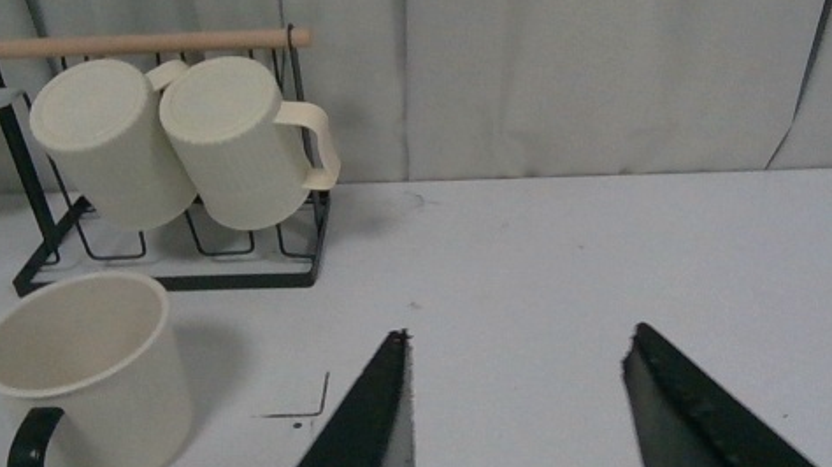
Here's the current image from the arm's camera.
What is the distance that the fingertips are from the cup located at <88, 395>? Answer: approximately 11.6 inches
